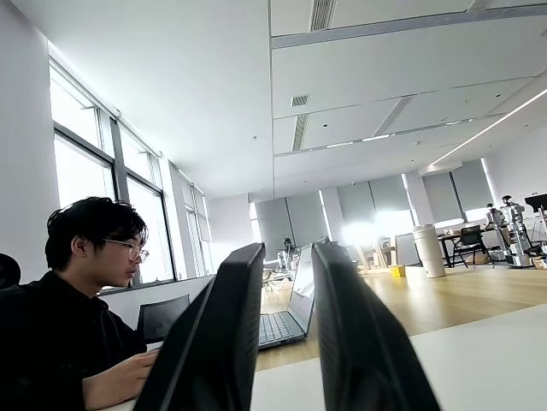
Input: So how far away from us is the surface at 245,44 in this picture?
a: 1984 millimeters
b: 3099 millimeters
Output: a
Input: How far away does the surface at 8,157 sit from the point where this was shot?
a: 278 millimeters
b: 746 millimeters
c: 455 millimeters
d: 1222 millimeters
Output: d
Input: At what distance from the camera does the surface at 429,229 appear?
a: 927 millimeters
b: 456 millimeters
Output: a
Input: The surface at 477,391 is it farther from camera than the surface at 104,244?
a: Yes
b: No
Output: b
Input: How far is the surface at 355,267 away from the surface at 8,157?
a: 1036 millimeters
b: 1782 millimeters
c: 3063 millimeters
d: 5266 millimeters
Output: b
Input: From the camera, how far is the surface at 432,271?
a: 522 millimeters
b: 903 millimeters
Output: b
